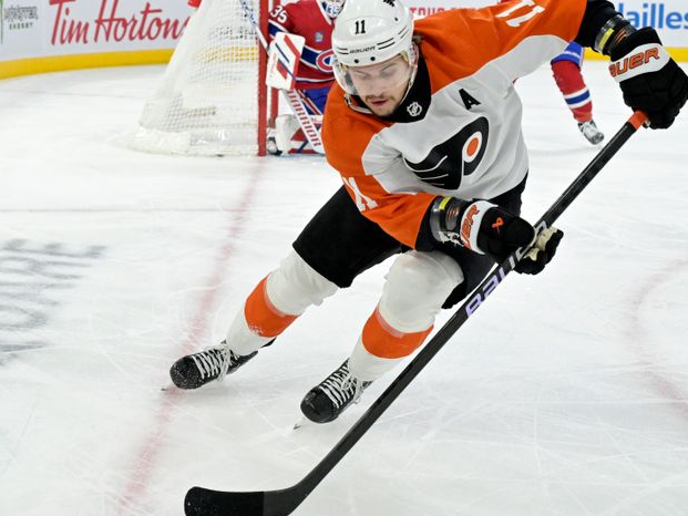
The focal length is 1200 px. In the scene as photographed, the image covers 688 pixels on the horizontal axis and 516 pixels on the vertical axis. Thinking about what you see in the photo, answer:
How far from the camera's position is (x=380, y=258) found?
251 cm

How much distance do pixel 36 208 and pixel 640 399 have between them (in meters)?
2.66

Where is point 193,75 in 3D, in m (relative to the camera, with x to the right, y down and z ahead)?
(-0.74, -0.90, 5.87)

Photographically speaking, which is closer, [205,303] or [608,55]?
[608,55]

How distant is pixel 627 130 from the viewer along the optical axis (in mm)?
2351

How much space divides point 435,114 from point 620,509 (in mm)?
780

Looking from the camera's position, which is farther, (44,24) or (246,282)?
(44,24)

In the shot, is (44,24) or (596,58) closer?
(44,24)

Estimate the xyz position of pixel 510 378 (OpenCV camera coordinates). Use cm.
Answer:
(38, 28, 277)

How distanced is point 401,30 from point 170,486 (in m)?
0.91

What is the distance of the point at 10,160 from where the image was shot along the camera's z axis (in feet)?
18.2

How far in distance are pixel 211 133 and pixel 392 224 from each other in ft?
12.2

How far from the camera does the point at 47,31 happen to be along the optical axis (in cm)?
905

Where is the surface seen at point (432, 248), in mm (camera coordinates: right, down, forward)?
(166, -18, 2248)

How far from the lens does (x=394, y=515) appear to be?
207 cm

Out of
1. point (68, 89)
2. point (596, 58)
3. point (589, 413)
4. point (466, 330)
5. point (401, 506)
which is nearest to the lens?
point (401, 506)

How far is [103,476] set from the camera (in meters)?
2.21

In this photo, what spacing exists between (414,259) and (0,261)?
6.16 feet

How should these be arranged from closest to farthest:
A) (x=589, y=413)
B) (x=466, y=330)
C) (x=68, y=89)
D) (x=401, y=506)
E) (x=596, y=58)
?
(x=401, y=506) < (x=589, y=413) < (x=466, y=330) < (x=68, y=89) < (x=596, y=58)

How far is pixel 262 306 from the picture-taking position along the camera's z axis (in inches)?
101

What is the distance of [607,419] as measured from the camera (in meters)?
2.53

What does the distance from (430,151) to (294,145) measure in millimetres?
3625

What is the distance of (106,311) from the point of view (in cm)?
323
